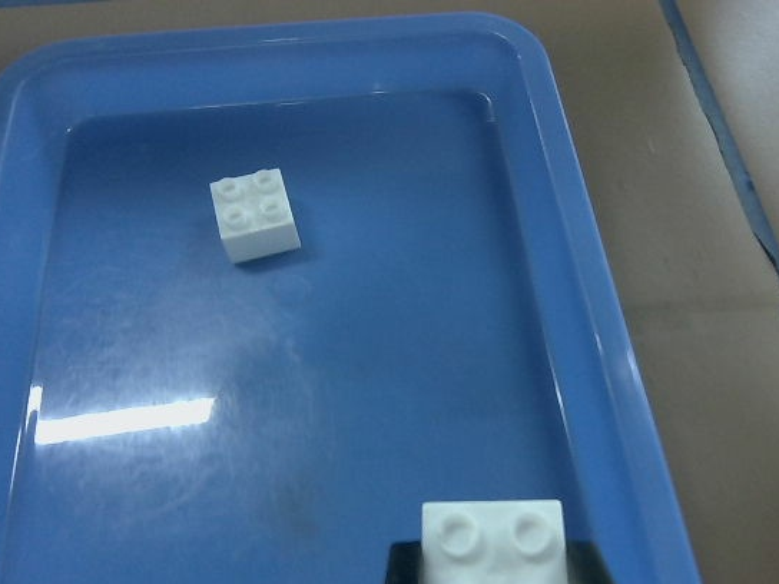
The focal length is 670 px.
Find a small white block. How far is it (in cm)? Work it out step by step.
Pixel: (255, 218)
Edge pixels: (245, 176), (264, 255)
Apparent size = sqrt((264 - 245)^2 + (255 - 176)^2) = 81 px
Actual size ≈ 3.6 cm
Depth = focal length * actual size / apparent size = 670 * 3.6 / 81 = 29.8 cm
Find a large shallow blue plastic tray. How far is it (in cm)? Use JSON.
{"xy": [433, 354], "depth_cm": 28.3}
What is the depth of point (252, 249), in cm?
29.7
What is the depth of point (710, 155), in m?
0.34
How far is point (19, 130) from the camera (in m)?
0.31
